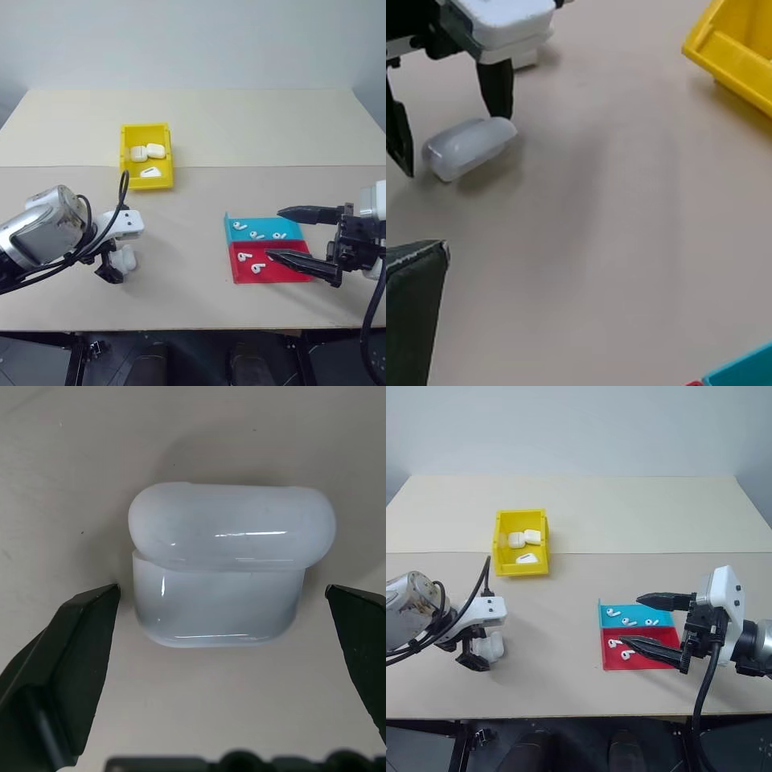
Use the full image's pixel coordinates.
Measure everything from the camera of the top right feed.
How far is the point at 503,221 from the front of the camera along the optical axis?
0.349m

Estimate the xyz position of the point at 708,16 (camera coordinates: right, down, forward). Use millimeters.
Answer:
(94, -128, 430)

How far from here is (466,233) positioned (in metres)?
0.343

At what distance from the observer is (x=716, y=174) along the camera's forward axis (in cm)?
37.2

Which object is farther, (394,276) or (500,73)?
(500,73)

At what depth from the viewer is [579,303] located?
0.982 ft

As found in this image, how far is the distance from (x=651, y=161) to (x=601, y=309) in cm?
12.6

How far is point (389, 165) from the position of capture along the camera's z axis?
39.7cm

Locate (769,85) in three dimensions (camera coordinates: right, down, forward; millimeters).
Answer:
(126, -70, 386)

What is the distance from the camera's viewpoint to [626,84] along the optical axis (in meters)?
0.461

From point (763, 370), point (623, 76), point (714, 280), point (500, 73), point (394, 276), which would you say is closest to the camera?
point (394, 276)

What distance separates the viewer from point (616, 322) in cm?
28.9

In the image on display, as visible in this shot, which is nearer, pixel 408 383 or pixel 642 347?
pixel 408 383

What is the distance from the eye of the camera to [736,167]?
0.378 metres

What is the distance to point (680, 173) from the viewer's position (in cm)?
37.6

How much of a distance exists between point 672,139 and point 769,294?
143mm

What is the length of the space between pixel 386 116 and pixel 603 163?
0.138 m

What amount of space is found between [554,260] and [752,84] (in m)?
0.186

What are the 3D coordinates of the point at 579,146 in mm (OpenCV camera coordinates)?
(1, -31, 402)

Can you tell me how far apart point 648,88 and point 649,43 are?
73mm

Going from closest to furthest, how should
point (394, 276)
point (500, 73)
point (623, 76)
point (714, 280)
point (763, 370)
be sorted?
point (394, 276)
point (763, 370)
point (714, 280)
point (500, 73)
point (623, 76)

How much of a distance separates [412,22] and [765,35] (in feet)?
0.903

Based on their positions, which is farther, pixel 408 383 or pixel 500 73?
pixel 500 73
